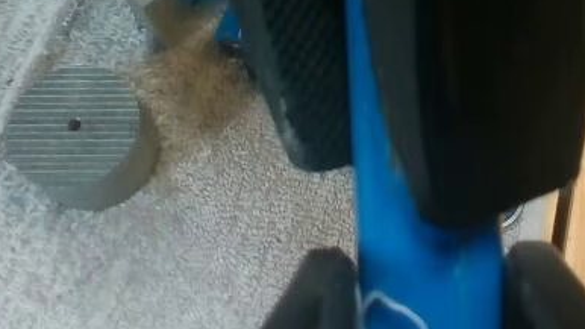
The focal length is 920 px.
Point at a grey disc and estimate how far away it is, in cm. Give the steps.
Pixel: (79, 138)
Endpoints: (29, 88), (138, 187)
Apparent size = √((138 − 29)² + (187 − 88)²) = 147 px
Physical size ≈ 5.6 cm
Depth = focal length × physical size ÷ apparent size = 920 × 5.6 ÷ 147 = 35.0 cm
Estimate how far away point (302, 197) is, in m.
0.361
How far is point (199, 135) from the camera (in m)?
0.373
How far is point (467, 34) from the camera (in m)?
0.088
